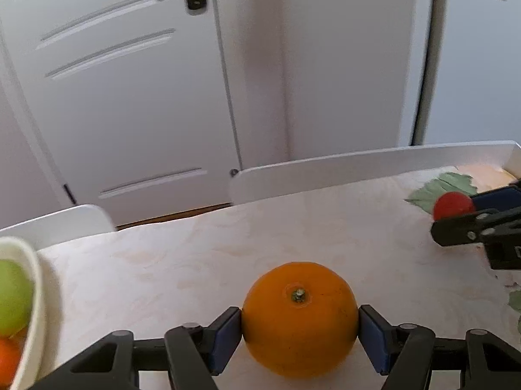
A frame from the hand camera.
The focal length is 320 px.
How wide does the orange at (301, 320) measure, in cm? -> approx. 5.3 cm
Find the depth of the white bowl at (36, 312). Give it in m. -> approx. 0.155 m
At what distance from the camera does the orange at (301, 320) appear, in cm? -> approx. 13.1 cm
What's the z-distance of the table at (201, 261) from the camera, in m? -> approx. 0.223 m
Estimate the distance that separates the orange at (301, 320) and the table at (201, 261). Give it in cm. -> approx. 11.8 cm
